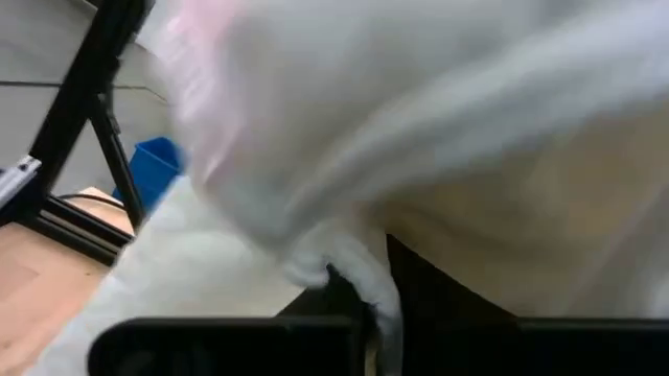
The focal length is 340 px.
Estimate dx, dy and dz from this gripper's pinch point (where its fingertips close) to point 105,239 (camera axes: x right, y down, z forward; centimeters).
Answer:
(-39.8, 6.6, 45.3)

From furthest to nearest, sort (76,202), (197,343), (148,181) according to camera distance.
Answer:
(148,181) → (76,202) → (197,343)

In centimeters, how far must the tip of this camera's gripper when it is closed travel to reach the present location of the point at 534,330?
7.5

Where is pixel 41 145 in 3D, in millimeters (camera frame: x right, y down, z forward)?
(-424, -63, 481)

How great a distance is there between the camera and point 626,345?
0.035m

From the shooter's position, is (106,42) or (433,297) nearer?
(433,297)

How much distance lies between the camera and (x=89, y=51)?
449mm

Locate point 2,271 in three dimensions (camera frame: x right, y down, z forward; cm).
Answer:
(-43.3, 10.6, 43.6)

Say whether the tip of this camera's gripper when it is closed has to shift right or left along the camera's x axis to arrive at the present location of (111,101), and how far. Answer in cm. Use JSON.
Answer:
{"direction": "left", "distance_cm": 34.2}

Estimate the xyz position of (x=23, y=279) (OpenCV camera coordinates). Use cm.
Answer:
(-41.3, 11.9, 44.2)

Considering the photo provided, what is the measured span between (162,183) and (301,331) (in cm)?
229.1

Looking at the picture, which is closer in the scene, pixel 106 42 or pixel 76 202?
pixel 106 42

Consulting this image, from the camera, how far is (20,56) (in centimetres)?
307.5

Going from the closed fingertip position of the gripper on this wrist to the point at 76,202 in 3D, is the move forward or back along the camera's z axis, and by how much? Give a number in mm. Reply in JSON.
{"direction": "forward", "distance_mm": 496}

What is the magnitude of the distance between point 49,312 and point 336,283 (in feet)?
1.727

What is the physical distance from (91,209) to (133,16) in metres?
0.358

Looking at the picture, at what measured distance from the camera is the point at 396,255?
8.7cm

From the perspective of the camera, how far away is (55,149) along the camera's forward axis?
0.487 meters

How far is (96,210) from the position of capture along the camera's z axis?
24.37 inches

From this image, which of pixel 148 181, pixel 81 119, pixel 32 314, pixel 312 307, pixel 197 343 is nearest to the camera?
pixel 197 343

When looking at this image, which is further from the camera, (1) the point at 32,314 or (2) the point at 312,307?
(1) the point at 32,314

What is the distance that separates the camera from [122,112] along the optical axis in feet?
11.244

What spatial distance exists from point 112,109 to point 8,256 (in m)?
0.243

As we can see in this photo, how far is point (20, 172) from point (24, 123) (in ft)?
8.477

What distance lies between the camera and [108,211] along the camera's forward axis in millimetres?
635

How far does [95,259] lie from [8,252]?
0.103m

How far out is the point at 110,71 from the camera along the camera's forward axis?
46.7 cm
